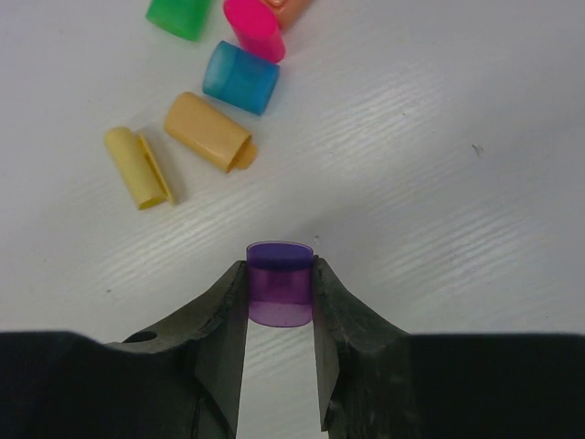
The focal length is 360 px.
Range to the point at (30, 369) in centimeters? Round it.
The depth of the point at (30, 369) is 3 centimeters.
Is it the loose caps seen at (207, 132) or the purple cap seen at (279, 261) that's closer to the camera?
Of the loose caps seen at (207, 132) and the purple cap seen at (279, 261), the shallower in depth is the purple cap.
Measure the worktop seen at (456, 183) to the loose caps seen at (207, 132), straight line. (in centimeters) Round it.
The estimated distance from the loose caps seen at (207, 132) to the worktop seen at (456, 183) is 13 centimeters.
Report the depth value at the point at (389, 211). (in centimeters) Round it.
Seen from the camera, the point at (389, 211) lies at a depth of 18 centimeters.
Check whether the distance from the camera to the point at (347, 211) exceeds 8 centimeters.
Yes
